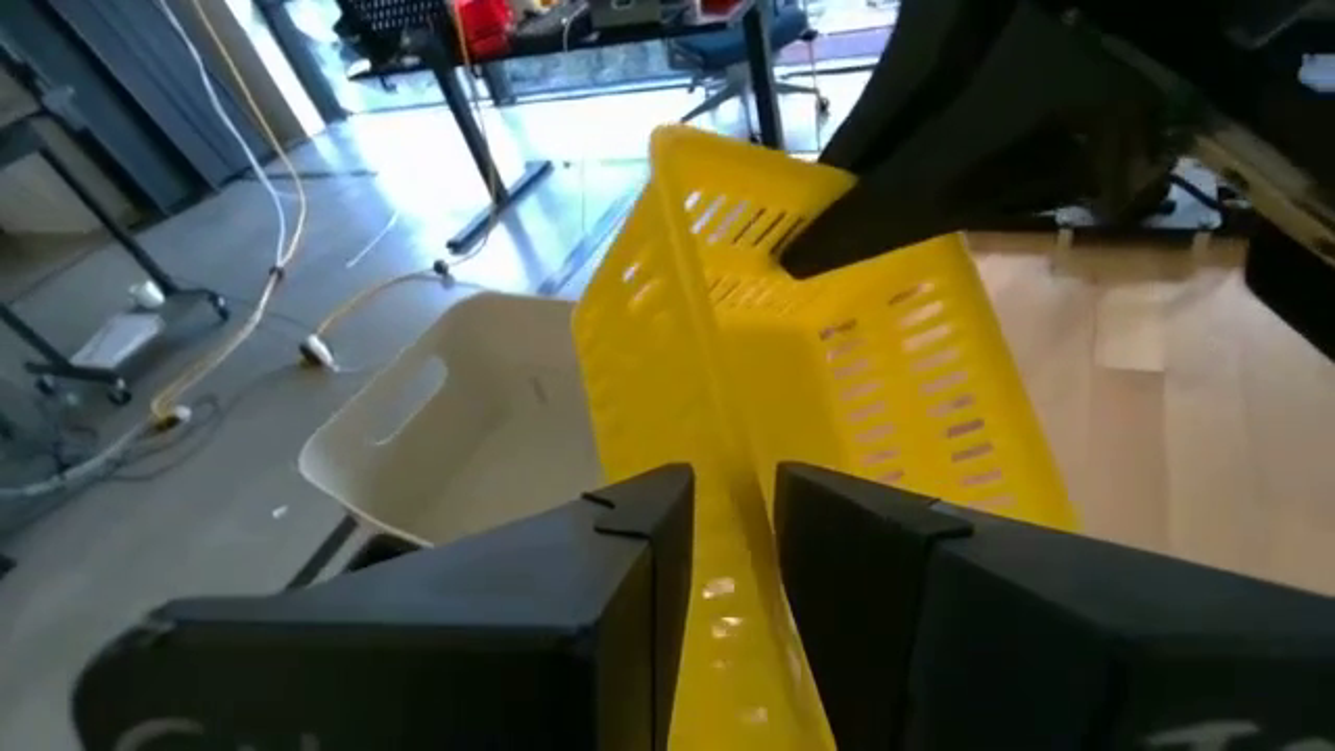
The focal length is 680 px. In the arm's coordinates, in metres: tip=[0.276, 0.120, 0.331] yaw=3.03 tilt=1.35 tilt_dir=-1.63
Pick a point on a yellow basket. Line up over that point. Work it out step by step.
Yellow basket: pixel (835, 355)
Going straight down, the gripper lands at: (760, 602)
Offset right in the image ~ 0.037 m
Offset up in the image ~ 0.131 m
Image right, in the arm's axes = (cos(yaw), sin(yaw)) = (cos(3.03), sin(3.03)) = (-0.994, 0.111)
Image up, in the arm's axes = (-sin(yaw), cos(yaw)) = (-0.111, -0.994)
Move = offset right * image right + offset up * image up = 0.037 * (-0.994, 0.111) + 0.131 * (-0.111, -0.994) = (-0.051, -0.126) m
Goal = tip + move = (0.276, 0.120) + (-0.051, -0.126) = (0.225, -0.006) m
Distance to move = sqrt((-0.051)**2 + (-0.126)**2) = 0.136 m
Already lined up (within 0.02 m)? 0.136 >= 0.02, so no
